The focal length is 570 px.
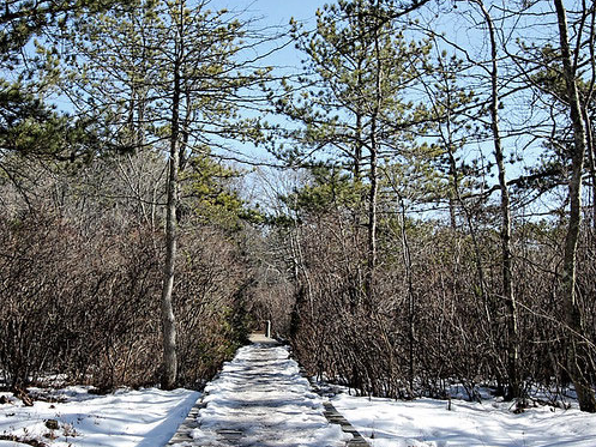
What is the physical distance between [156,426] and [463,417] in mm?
3296

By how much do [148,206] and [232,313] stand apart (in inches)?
179

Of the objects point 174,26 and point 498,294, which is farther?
point 174,26

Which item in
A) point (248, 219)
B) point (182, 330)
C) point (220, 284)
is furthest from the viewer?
point (248, 219)

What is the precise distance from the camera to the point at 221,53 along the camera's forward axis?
9245mm

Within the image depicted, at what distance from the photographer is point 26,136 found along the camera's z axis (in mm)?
5713

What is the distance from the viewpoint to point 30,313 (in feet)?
24.7

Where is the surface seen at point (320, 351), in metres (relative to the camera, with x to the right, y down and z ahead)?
(0.41, 2.36, 10.39)

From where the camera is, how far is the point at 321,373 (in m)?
10.7

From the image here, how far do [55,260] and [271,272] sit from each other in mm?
31272

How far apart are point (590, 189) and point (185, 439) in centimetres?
608

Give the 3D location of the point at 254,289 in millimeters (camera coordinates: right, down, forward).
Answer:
(-2396, 3638, 30991)

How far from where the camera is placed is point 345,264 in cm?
881

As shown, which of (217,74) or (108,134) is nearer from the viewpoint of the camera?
(108,134)

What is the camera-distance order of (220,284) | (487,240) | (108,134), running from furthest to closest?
(220,284), (487,240), (108,134)

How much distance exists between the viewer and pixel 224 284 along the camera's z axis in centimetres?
1451

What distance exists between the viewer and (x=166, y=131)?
32.2ft

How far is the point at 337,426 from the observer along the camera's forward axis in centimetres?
541

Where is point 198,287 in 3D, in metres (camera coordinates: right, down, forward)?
(-2.08, 1.33, 11.70)

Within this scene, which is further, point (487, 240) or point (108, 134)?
point (487, 240)

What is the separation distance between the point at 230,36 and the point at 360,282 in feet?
14.6

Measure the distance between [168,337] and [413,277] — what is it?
13.0 feet

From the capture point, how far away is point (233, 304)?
732 inches
